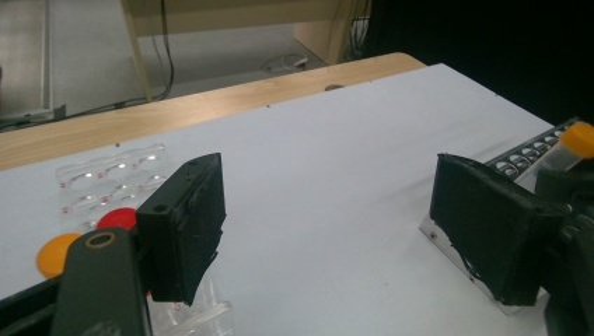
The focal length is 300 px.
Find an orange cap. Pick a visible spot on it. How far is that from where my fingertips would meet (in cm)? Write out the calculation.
Where the fingertips would meet: at (324, 185), depth ≈ 11.2 cm
Orange cap: at (576, 139), depth ≈ 18.4 cm
Ahead = object depth - fingertip depth = 18.4 - 11.2 = 7.2 cm
Right of the fingertips ≈ 16.1 cm
Down from the fingertips ≈ -2.4 cm
Distance = √(ahead² + right² + down²) = √(7.2² + 16.1² + (-2.4)²) = 17.8 cm
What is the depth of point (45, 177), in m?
0.309
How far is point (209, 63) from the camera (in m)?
1.846
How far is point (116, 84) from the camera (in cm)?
162.7
